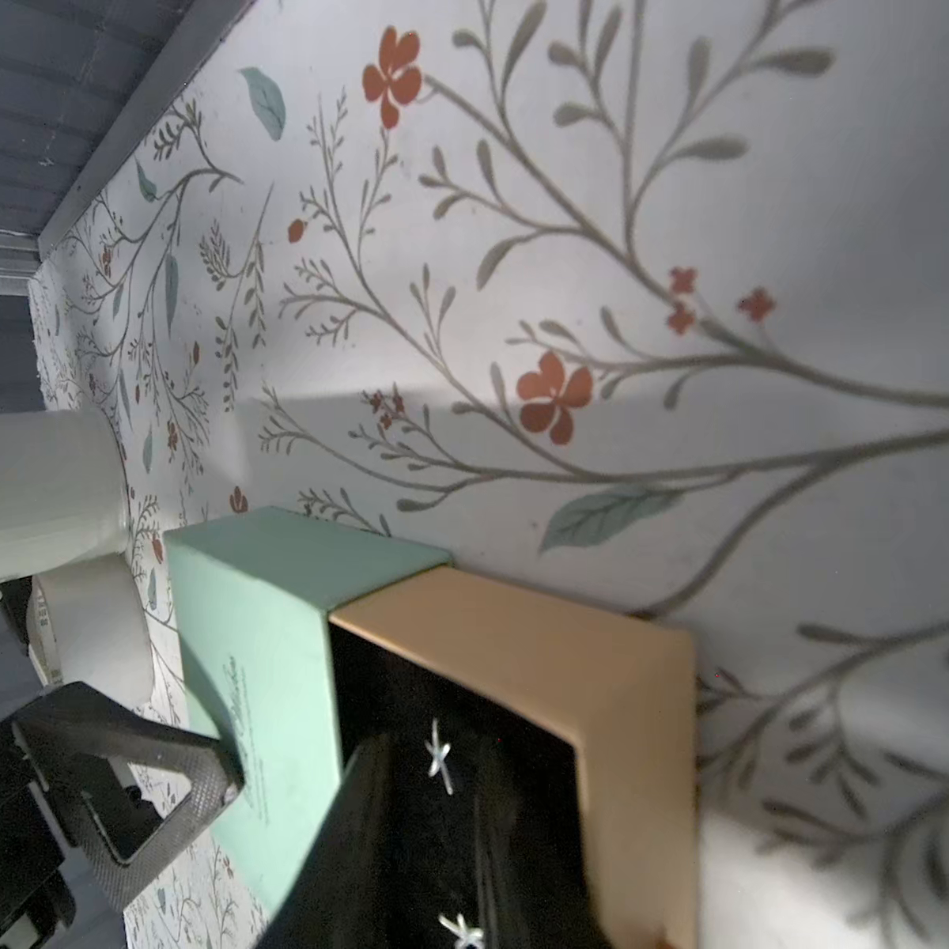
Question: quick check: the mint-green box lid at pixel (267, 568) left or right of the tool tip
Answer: left

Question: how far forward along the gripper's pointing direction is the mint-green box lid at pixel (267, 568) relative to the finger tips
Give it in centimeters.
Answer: 3.9

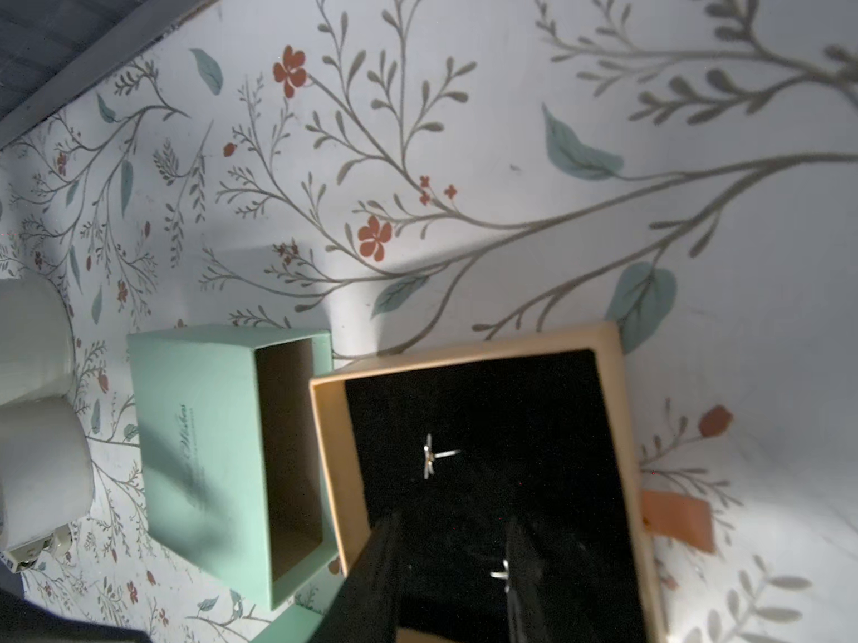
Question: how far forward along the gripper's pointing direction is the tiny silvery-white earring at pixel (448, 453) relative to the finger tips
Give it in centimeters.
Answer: 3.0

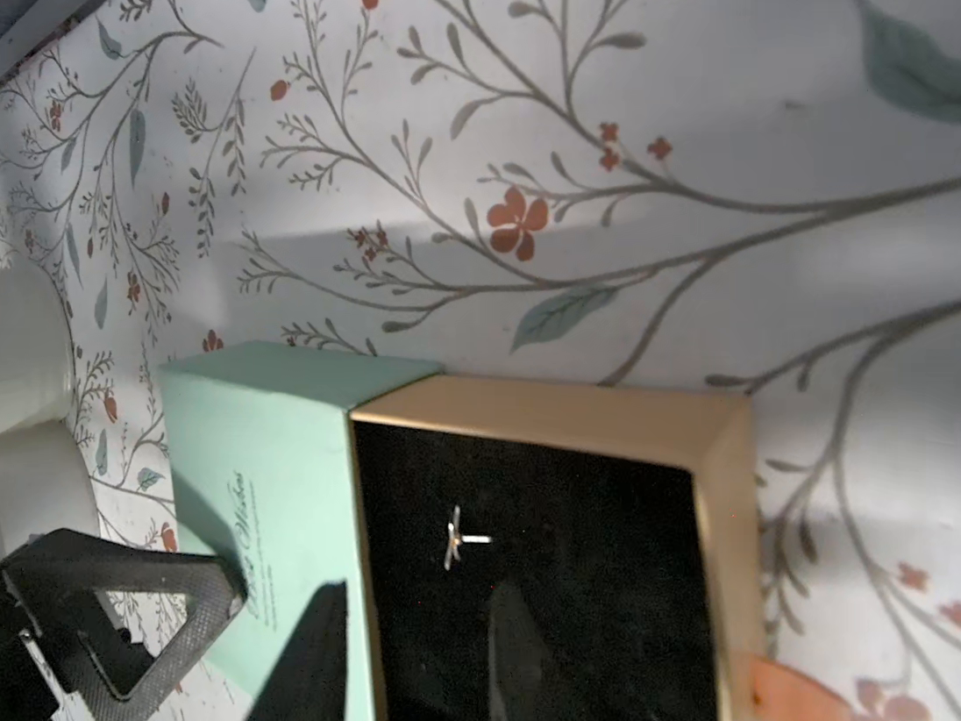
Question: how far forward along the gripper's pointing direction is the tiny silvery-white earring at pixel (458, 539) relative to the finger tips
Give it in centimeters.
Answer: 2.8

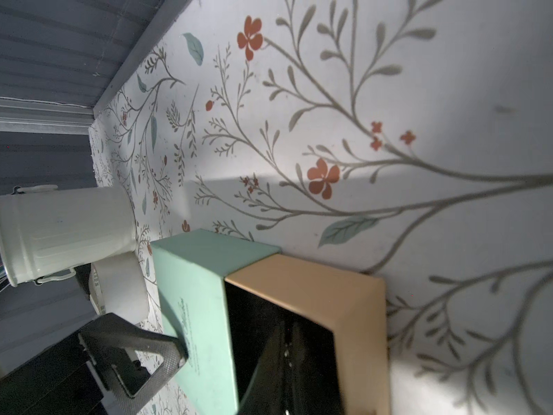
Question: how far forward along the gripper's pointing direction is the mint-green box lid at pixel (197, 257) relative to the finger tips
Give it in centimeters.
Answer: 3.5

